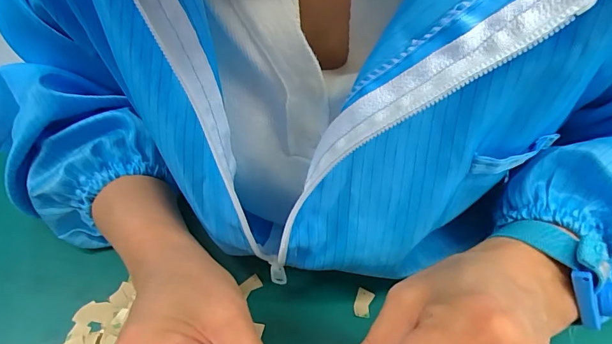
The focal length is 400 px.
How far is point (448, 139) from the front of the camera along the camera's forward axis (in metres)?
0.194

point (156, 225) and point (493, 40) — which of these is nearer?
point (493, 40)

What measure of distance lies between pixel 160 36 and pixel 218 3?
4.3 centimetres

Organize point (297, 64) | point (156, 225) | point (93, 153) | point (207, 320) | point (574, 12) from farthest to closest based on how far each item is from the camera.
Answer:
point (93, 153) → point (156, 225) → point (297, 64) → point (207, 320) → point (574, 12)

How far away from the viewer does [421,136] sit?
195 mm

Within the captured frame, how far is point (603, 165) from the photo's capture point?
210 mm

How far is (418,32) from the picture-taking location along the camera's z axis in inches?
5.89

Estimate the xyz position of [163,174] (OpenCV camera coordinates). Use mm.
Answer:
(-106, 2, 289)

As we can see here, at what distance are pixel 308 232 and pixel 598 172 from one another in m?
0.149

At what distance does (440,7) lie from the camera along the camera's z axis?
0.474 ft

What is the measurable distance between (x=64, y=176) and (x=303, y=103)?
0.573 ft

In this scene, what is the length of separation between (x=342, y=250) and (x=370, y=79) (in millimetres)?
99

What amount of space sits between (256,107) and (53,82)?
15.4 centimetres

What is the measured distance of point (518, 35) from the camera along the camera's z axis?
0.456ft

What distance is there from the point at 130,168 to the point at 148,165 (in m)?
0.013

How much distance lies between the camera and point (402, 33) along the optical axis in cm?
15.2

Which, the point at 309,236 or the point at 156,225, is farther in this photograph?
the point at 156,225

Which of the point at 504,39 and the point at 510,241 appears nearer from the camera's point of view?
the point at 504,39

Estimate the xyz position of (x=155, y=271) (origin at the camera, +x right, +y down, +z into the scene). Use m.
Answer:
(-0.080, 0.052, 0.203)

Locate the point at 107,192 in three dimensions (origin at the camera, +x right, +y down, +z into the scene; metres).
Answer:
(-0.135, 0.014, 0.262)

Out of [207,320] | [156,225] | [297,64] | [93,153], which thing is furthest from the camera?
[93,153]

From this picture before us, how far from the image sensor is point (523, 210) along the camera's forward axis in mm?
225

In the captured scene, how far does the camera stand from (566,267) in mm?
197
